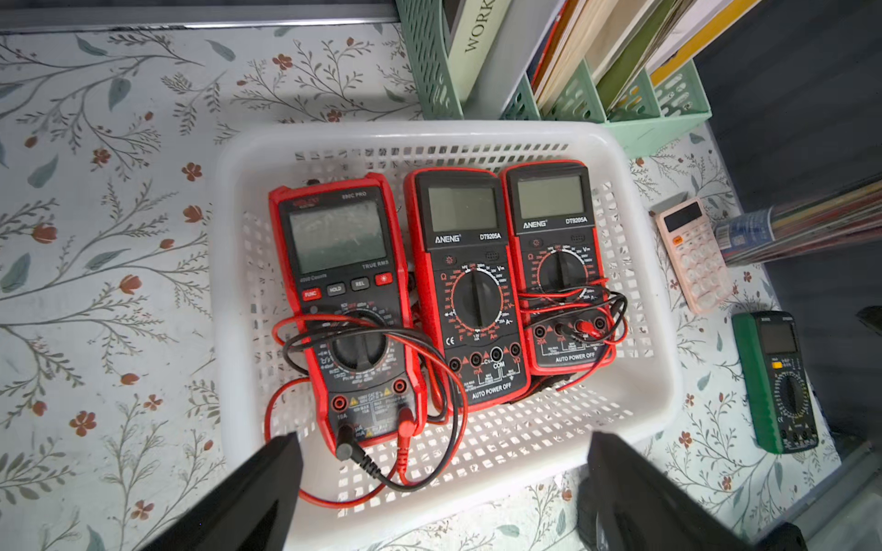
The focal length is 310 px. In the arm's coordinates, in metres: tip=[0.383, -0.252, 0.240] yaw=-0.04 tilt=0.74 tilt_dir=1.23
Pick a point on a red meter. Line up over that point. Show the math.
Red meter: at (552, 232)
Where the gripper would land: (393, 397)
Gap right in the picture ≈ 0.144 m
Gap up in the picture ≈ 0.129 m
Picture right, in the arm's axes = (cos(yaw), sin(yaw)) = (cos(-0.04), sin(-0.04)) = (0.999, -0.040)
Picture up, in the arm's axes = (-sin(yaw), cos(yaw)) = (0.040, 0.999)
Move = gap right * picture right + gap up * picture up = 0.144 * (0.999, -0.040) + 0.129 * (0.040, 0.999) = (0.149, 0.123) m
Goal = tip + move = (0.383, -0.252) + (0.149, 0.123) = (0.532, -0.129) m
Distance to move = sqrt(0.149^2 + 0.123^2) = 0.193 m
Lined up before the move (within 0.02 m)? 0.193 >= 0.02, so no
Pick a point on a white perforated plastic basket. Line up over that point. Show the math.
White perforated plastic basket: at (525, 441)
Where the gripper would land: (393, 397)
Gap right in the picture ≈ 0.109 m
Gap up in the picture ≈ -0.038 m
Picture right, in the arm's axes = (cos(yaw), sin(yaw)) = (cos(-0.04), sin(-0.04)) = (0.999, -0.040)
Picture up, in the arm's axes = (-sin(yaw), cos(yaw)) = (0.040, 0.999)
Move = gap right * picture right + gap up * picture up = 0.109 * (0.999, -0.040) + (-0.038) * (0.040, 0.999) = (0.107, -0.042) m
Goal = tip + move = (0.383, -0.252) + (0.107, -0.042) = (0.490, -0.294) m
Distance to move = sqrt(0.107^2 + (-0.042)^2) = 0.115 m
Lined up before the move (within 0.02 m)? 0.115 >= 0.02, so no
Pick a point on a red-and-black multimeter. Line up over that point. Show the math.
Red-and-black multimeter: at (470, 312)
Where the gripper would land: (393, 397)
Gap right in the picture ≈ 0.061 m
Gap up in the picture ≈ 0.056 m
Picture right, in the arm's axes = (cos(yaw), sin(yaw)) = (cos(-0.04), sin(-0.04)) = (0.999, -0.040)
Picture up, in the arm's axes = (-sin(yaw), cos(yaw)) = (0.040, 0.999)
Move = gap right * picture right + gap up * picture up = 0.061 * (0.999, -0.040) + 0.056 * (0.040, 0.999) = (0.063, 0.054) m
Goal = tip + move = (0.383, -0.252) + (0.063, 0.054) = (0.446, -0.198) m
Distance to move = sqrt(0.063^2 + 0.054^2) = 0.083 m
Lined up before the move (within 0.02 m)? 0.083 >= 0.02, so no
